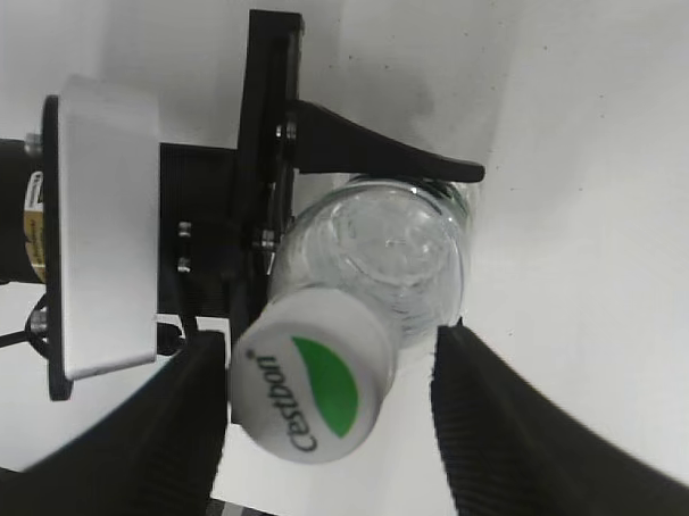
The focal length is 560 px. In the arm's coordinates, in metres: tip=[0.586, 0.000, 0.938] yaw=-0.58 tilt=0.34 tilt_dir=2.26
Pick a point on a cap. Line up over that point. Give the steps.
Cap: at (312, 390)
Where the gripper would land: (330, 368)
Gap right in the image: about 0.001 m
Gap up in the image: about 0.006 m (as if seen from straight overhead; perspective puts the point's pixel below the landing spot)
Image right, in the arm's axes = (cos(yaw), sin(yaw)) = (cos(-0.58), sin(-0.58)) = (0.836, -0.548)
Image up, in the arm's axes = (-sin(yaw), cos(yaw)) = (0.548, 0.836)
Move = gap right * image right + gap up * image up = 0.001 * (0.836, -0.548) + 0.006 * (0.548, 0.836) = (0.004, 0.004) m
Target = tip + move = (0.586, 0.000) + (0.004, 0.004) = (0.590, 0.004) m
Length of the move = sqrt(0.004^2 + 0.004^2) = 0.006 m
Lined up before moving (within 0.02 m)? 0.006 < 0.02, so yes
